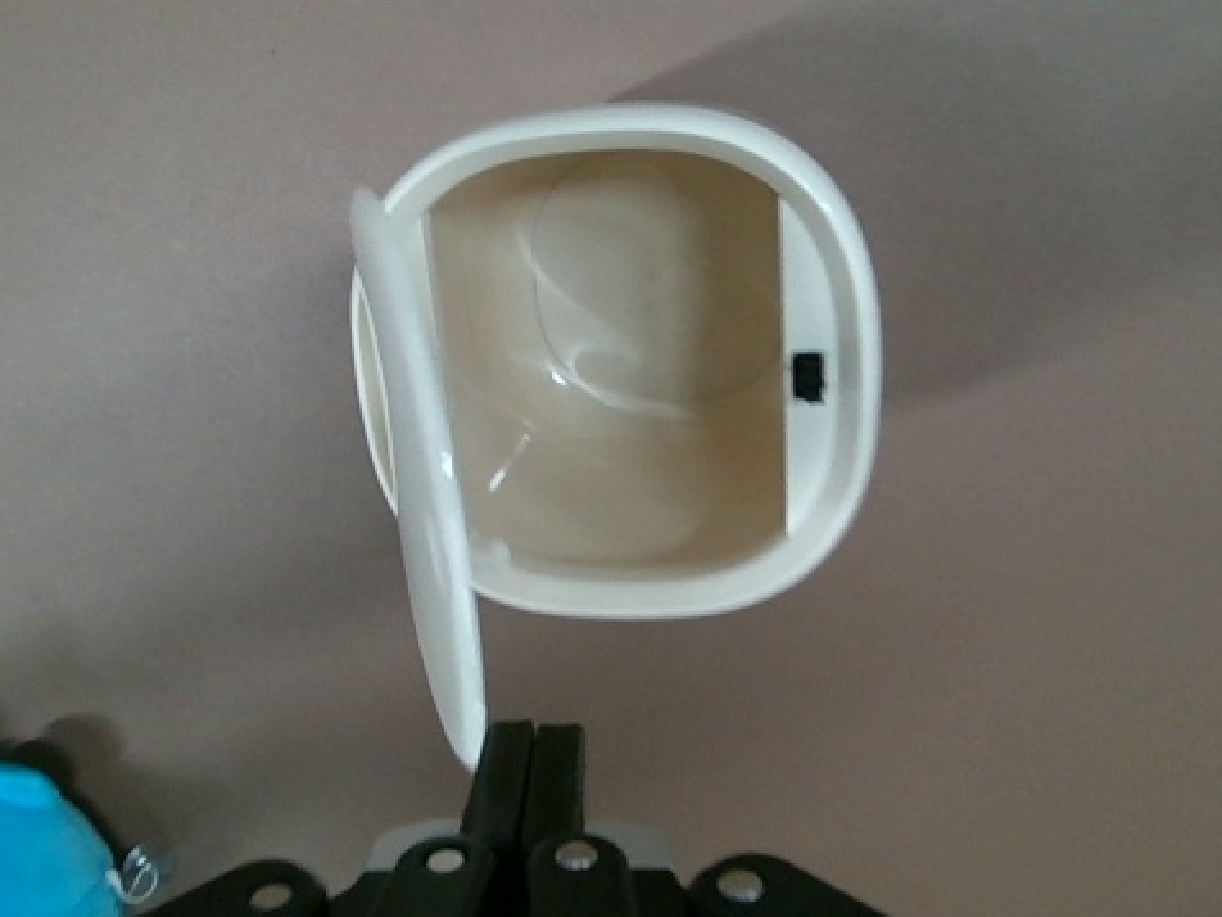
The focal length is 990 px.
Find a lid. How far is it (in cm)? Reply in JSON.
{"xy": [424, 453], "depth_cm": 22.0}
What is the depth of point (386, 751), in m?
0.47
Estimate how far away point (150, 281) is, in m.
0.41
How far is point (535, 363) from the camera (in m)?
0.37
